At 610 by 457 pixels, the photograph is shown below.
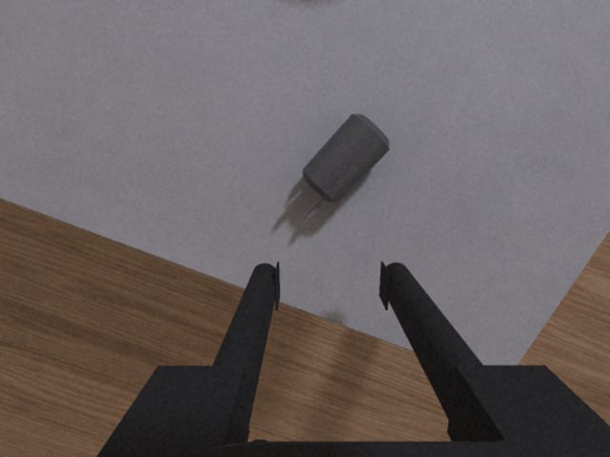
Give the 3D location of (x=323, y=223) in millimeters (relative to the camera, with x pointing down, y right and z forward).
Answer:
(-3, 11, 193)

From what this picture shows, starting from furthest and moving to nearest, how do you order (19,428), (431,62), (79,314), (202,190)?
1. (19,428)
2. (79,314)
3. (202,190)
4. (431,62)

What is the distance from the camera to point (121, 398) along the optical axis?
1005mm

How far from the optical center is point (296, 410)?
0.996 metres

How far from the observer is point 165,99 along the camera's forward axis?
17.7 cm

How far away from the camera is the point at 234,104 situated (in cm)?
17.7

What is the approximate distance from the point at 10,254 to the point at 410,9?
114.7cm

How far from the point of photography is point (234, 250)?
0.200 metres

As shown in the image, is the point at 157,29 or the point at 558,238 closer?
the point at 157,29

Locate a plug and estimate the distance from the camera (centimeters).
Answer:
(343, 160), 15.7 centimeters

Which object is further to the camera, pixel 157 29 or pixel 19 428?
pixel 19 428

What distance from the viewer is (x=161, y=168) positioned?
0.187m

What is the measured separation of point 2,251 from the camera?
2.908ft

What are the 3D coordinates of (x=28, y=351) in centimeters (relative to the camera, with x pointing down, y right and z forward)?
(37.3, -83.7, 97.1)

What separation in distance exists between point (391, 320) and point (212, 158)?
150 millimetres

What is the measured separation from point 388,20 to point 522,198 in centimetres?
12.4

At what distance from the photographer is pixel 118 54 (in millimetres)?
172

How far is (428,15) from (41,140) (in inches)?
8.80
